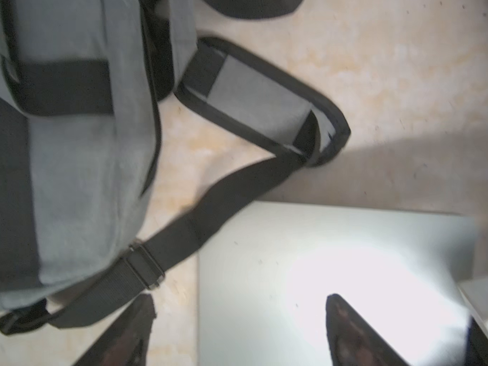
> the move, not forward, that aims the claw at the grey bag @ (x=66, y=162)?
Left: 108mm, up: 16mm
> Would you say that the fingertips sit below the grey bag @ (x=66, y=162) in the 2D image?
Yes
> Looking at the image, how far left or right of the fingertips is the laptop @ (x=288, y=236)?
Right: 55mm
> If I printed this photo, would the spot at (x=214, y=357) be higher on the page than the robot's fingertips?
No
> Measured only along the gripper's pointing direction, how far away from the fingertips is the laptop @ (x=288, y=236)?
107mm
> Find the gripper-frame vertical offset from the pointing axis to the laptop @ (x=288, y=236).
Down: 69mm
